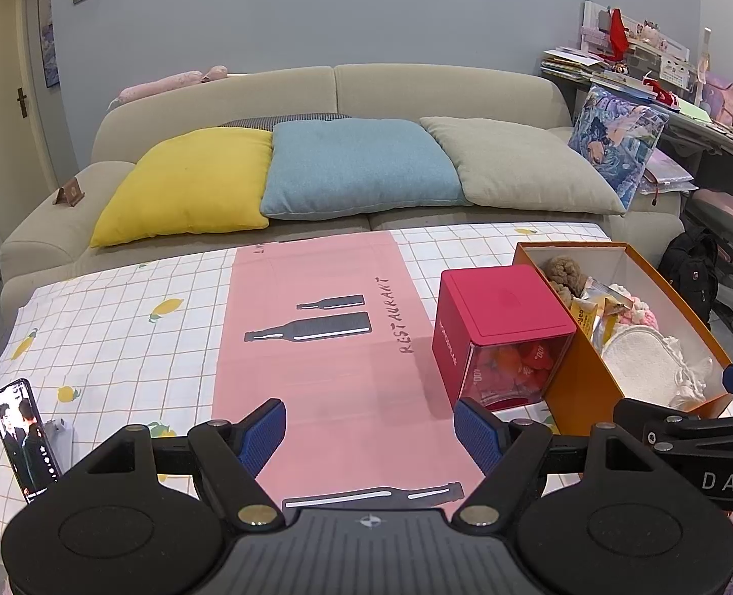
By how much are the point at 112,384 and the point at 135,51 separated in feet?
4.76

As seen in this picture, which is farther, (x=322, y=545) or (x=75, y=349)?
(x=75, y=349)

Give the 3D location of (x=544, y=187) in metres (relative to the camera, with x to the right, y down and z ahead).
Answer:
(0.388, -0.245, 0.738)

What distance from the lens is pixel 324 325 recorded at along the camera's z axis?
1.701ft

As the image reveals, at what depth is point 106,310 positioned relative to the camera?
55.5cm

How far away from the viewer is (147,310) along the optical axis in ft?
1.81

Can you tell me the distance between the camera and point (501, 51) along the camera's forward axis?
131.5 cm

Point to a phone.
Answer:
(24,445)

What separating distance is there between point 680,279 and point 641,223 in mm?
197

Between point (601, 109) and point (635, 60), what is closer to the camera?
point (601, 109)

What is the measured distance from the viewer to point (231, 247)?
27.83 inches

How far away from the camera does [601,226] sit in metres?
0.84

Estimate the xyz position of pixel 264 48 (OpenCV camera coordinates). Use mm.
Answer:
(-400, -986, 1211)

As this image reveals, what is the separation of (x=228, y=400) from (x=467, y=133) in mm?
809

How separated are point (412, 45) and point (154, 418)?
153.4 cm

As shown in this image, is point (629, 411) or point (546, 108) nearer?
point (629, 411)

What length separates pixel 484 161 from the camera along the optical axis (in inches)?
30.24

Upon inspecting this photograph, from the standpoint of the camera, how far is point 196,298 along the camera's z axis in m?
0.57
